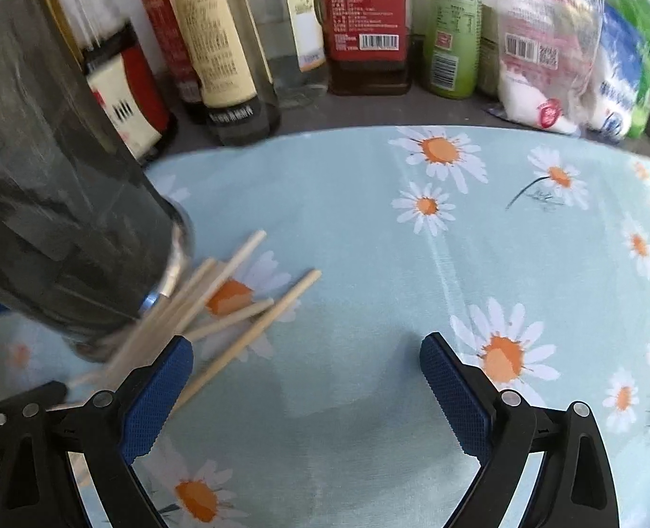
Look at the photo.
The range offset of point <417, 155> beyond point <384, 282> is 4.0 centimetres.
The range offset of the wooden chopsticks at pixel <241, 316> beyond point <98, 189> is 4.7 centimetres.
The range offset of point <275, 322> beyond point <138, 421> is 6.5 centimetres.
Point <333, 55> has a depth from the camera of 18.7 centimetres.
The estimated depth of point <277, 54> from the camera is 16.7 centimetres.
